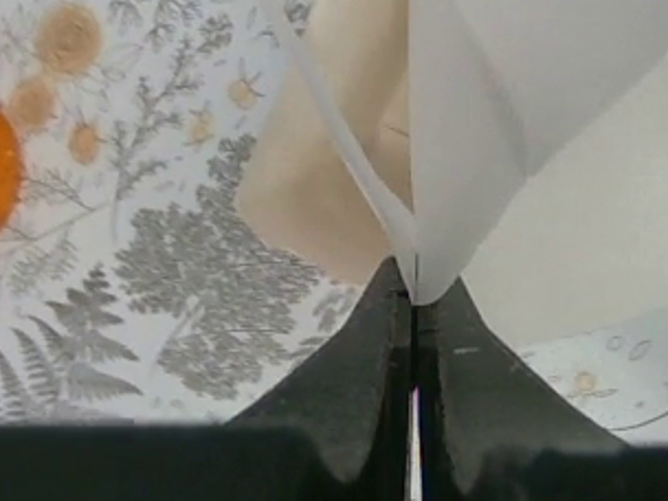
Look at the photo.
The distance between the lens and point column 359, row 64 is 27.6 cm.
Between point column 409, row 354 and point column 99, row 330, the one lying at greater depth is point column 99, row 330.
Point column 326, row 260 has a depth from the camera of 29.0 cm.
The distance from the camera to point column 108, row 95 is 45.9 cm.
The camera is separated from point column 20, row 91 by 47.7 cm.
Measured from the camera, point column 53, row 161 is 47.3 cm away.
